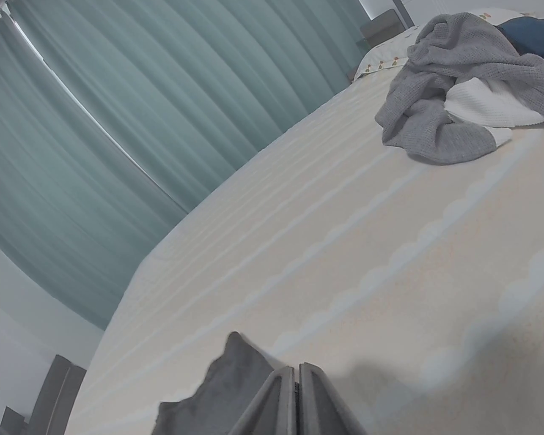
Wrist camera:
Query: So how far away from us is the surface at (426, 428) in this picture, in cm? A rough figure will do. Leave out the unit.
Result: 6
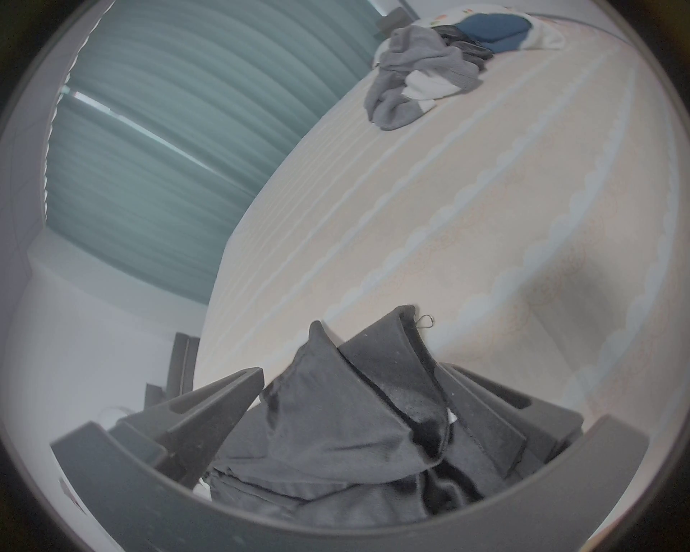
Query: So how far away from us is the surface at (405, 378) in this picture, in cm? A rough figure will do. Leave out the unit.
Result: 11
